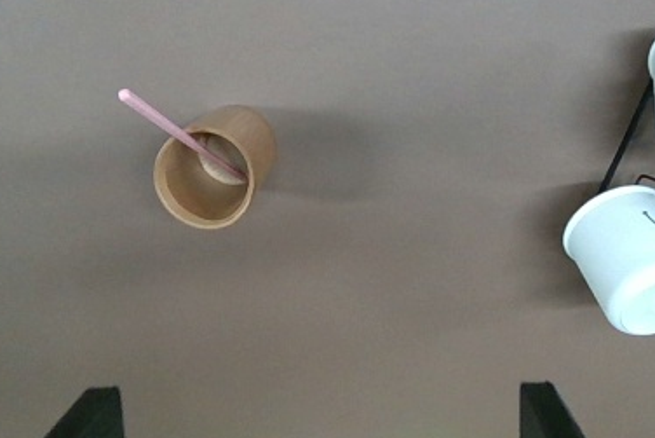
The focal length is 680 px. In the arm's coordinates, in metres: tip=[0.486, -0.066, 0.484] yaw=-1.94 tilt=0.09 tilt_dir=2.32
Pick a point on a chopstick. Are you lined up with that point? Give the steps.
Chopstick: at (164, 124)
Spot straight below the gripper: (371, 108)
Error right in the image ≈ -0.143 m
Error up in the image ≈ 0.012 m (measured in the arm's xy plane; from this camera angle, the point appears below the landing spot)
Image right, in the arm's axes = (cos(yaw), sin(yaw)) = (cos(-1.94), sin(-1.94)) = (-0.361, -0.933)
Image up, in the arm's axes = (-sin(yaw), cos(yaw)) = (0.933, -0.361)
Move = error right * image right + error up * image up = -0.143 * (-0.361, -0.933) + 0.012 * (0.933, -0.361) = (0.063, 0.129) m
New position = tip + move = (0.486, -0.066) + (0.063, 0.129) = (0.549, 0.063) m
Distance to move = sqrt(0.063^2 + 0.129^2) = 0.144 m
Lined up (within 0.02 m)? 0.144 >= 0.02, so no
